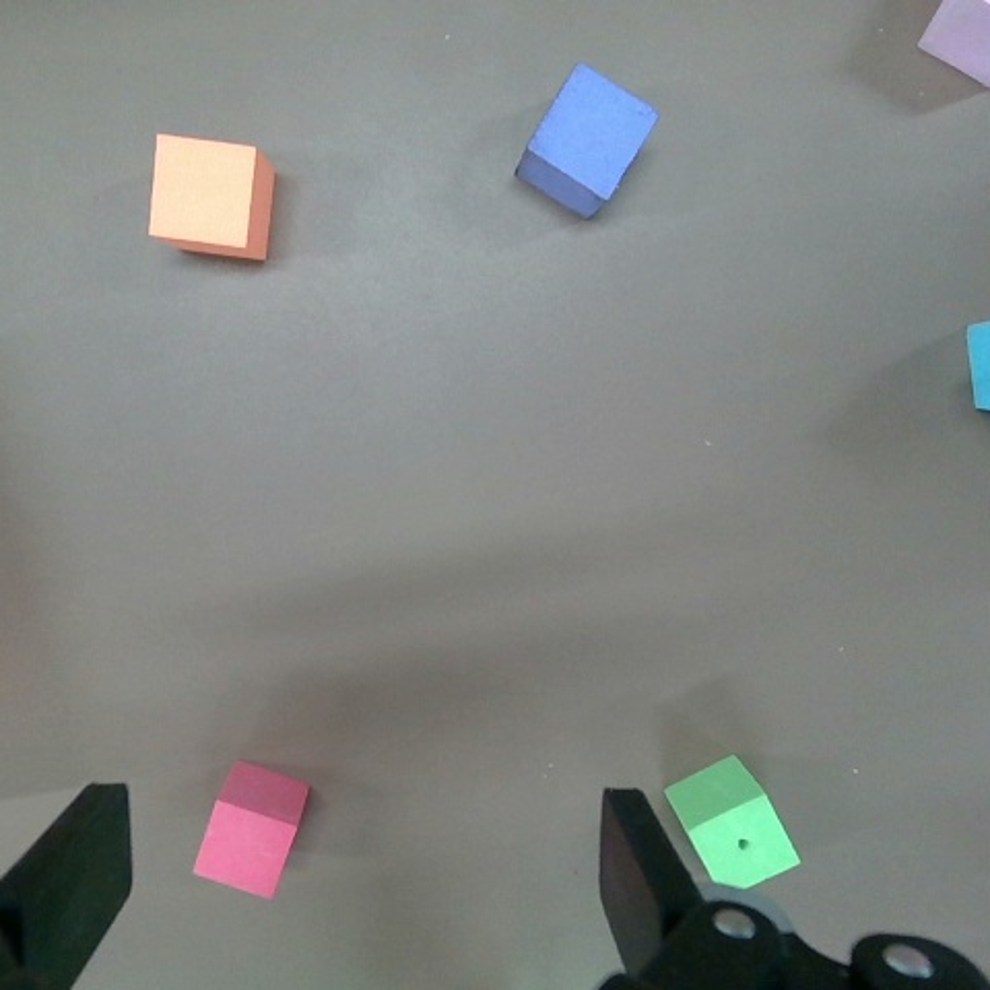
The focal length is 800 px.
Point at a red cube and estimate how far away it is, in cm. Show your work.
Pixel: (250, 826)
Opposite edges: (210, 814), (293, 842)
Apparent size = √((293 - 210)² + (842 - 814)²) = 88 px
Actual size ≈ 5.9 cm
Distance from the camera = focal length × actual size / apparent size = 800 × 5.9 / 88 = 53.6 cm
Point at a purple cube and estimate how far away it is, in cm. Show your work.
Pixel: (586, 141)
Opposite edges: (551, 199), (620, 87)
Apparent size = √((620 - 551)² + (199 - 87)²) = 132 px
Actual size ≈ 7.6 cm
Distance from the camera = focal length × actual size / apparent size = 800 × 7.6 / 132 = 46.1 cm
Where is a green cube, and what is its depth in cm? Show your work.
Pixel: (731, 817)
Opposite edges: (693, 847), (771, 805)
Apparent size = √((771 - 693)² + (847 - 805)²) = 89 px
Actual size ≈ 6.1 cm
Distance from the camera = focal length × actual size / apparent size = 800 × 6.1 / 89 = 54.8 cm
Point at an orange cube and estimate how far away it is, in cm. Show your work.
Pixel: (211, 196)
Opposite edges: (205, 254), (218, 141)
Apparent size = √((218 - 205)² + (254 - 141)²) = 114 px
Actual size ≈ 6.6 cm
Distance from the camera = focal length × actual size / apparent size = 800 × 6.6 / 114 = 46.3 cm
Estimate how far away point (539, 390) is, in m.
0.556
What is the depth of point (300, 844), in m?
0.611
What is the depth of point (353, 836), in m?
0.610
